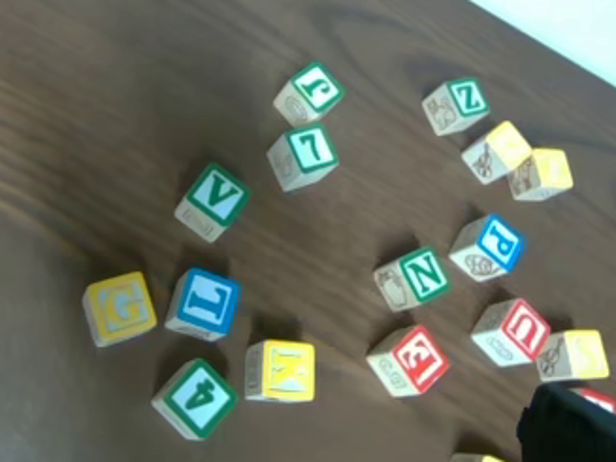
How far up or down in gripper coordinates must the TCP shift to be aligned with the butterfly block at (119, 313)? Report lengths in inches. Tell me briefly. The gripper should go 4.6 inches down.
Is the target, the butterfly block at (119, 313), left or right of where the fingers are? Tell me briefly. Should be left.
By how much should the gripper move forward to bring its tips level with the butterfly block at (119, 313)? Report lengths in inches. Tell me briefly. Approximately 7.4 inches.
